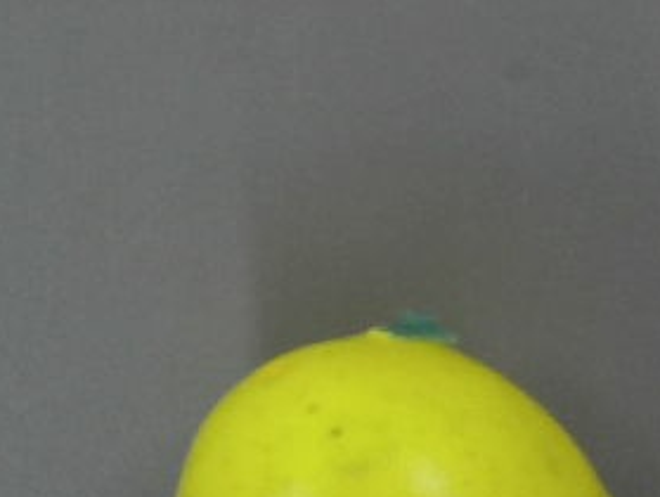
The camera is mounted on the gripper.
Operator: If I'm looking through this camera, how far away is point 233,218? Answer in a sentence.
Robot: The camera is separated from point 233,218 by 0.171 meters.
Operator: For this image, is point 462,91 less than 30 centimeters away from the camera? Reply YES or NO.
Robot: YES
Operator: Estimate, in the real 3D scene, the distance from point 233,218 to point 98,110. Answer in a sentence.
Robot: The actual distance between point 233,218 and point 98,110 is close to 0.027 meters.
